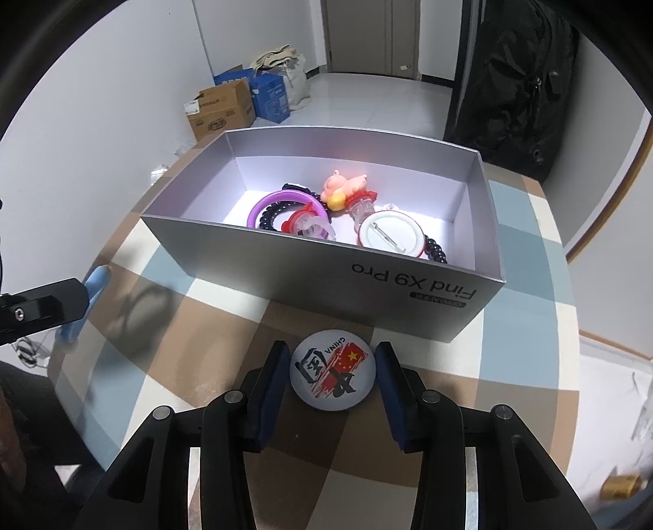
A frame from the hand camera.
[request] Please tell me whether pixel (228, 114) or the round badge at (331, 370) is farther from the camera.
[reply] Pixel (228, 114)
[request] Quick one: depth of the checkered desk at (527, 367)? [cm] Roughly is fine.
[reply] 11 centimeters
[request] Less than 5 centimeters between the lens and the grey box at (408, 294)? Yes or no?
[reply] No
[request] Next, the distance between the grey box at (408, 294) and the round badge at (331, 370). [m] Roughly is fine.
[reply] 0.05 meters
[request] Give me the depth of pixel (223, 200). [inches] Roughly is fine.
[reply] 7 inches
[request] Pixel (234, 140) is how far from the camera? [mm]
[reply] 159 millimeters
